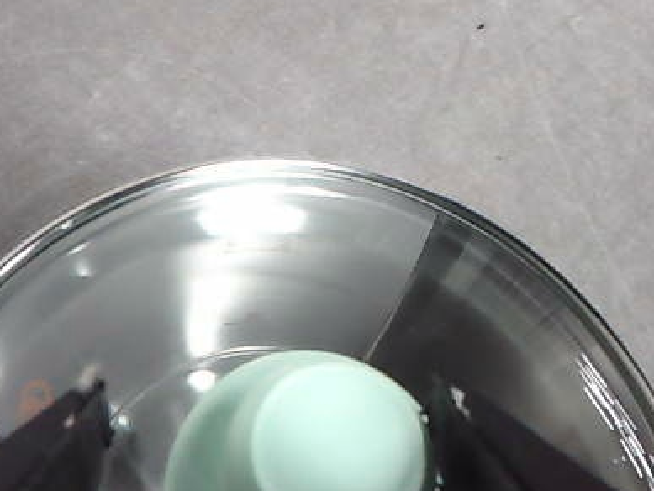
<question>how far is it point (352, 118) to point (264, 327)
Use centimeters. No need to be exact.</question>
<answer>22</answer>
<question>What's the camera depth reading for point (471, 443), in centimeters? No need to be exact.</question>
<answer>10</answer>
<question>Point (59, 303) is less than 7 centimeters from camera, true? Write 1 for yes and 0 for no.</question>
<answer>0</answer>
<question>Order point (384, 147) and point (68, 352) by distance to the camera: which is closest?</question>
<answer>point (68, 352)</answer>
<question>How much distance separates the camera from point (264, 327), in centimeters? No need to be exact.</question>
<answer>18</answer>
<question>What distance separates point (538, 475) from the camera, in centimeters? No need to be exact.</question>
<answer>9</answer>
